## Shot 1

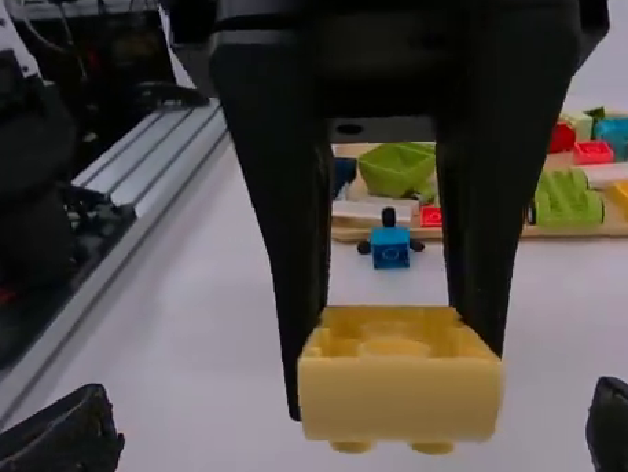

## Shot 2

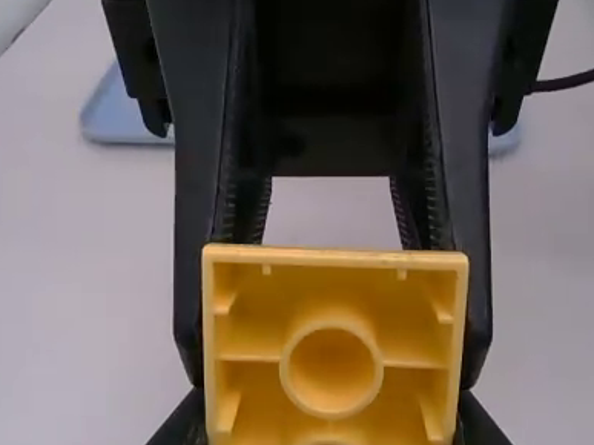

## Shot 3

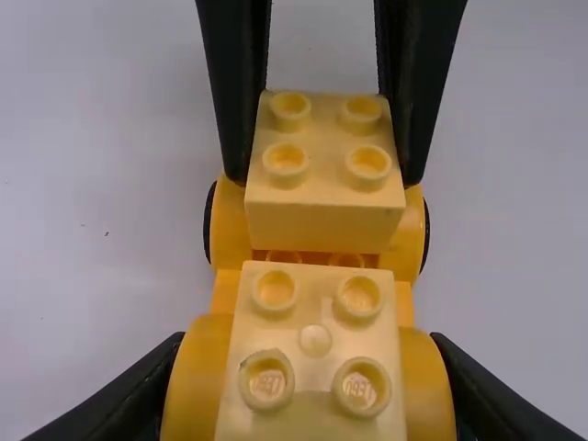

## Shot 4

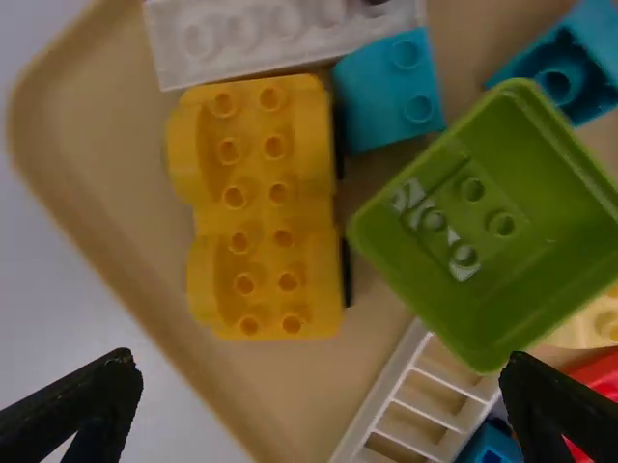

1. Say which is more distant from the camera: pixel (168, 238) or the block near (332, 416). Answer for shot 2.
Farther: pixel (168, 238)
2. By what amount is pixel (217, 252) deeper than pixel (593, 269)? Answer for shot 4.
It's 2.7 cm deeper.
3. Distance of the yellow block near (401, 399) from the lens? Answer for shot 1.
About 8.4 cm from the camera.
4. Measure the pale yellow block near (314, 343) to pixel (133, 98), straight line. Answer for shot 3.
Looks like 14.1 cm.
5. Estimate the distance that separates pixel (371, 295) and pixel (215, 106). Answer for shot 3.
They're about 5.0 cm apart.
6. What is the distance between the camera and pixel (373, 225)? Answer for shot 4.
The depth is 12.1 cm.
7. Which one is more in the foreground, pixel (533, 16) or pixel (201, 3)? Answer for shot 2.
Pixel (201, 3) is in front.
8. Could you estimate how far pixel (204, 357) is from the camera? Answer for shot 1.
Roughly 40.9 cm.
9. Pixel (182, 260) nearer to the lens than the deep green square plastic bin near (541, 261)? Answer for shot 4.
No.
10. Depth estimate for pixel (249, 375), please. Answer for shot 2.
It's 8.1 cm away.
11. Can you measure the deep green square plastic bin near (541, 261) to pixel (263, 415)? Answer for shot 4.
Estimated: 13.6 cm.
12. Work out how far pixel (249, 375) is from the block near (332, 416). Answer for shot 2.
My estimate is 1.2 cm.
